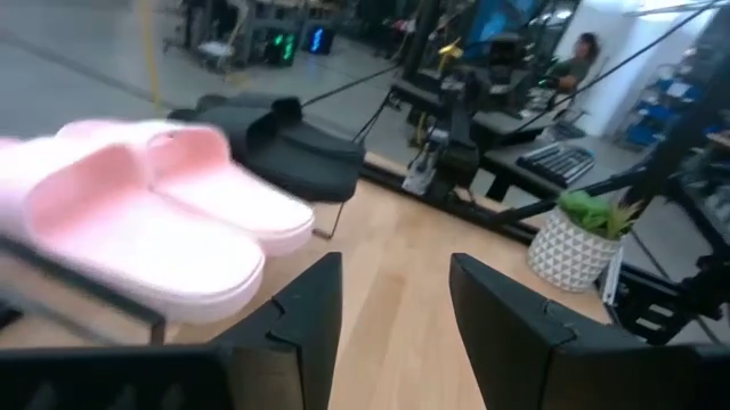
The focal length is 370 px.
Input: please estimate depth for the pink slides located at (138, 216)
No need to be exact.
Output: The depth is 10 inches.
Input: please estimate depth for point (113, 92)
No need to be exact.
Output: The depth is 98 inches.
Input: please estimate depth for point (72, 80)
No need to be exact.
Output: The depth is 97 inches.
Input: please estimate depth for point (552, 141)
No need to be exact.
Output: The depth is 53 inches.
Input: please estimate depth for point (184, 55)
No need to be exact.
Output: The depth is 138 inches.
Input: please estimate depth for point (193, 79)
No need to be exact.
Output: The depth is 121 inches.
